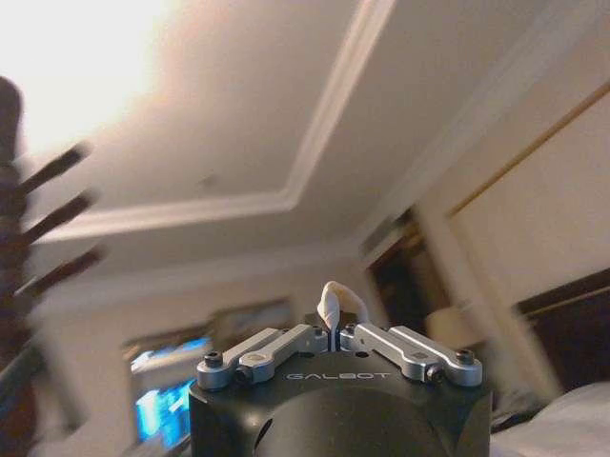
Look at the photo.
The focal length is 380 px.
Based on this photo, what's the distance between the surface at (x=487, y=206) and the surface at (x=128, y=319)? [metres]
approx. 2.94 m
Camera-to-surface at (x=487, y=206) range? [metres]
approx. 2.49 m
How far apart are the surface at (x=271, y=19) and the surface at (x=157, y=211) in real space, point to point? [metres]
approx. 1.58 m
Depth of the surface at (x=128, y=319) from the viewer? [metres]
approx. 3.16 m
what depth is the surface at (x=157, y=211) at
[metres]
approx. 2.63 m
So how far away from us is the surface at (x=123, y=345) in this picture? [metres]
approx. 3.06 m
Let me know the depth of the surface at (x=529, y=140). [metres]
approx. 2.14 m
